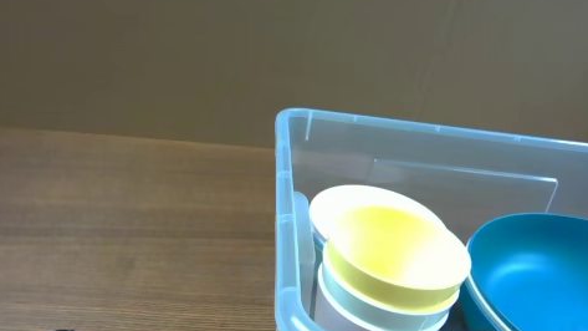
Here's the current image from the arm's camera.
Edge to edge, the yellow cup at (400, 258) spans 68 mm.
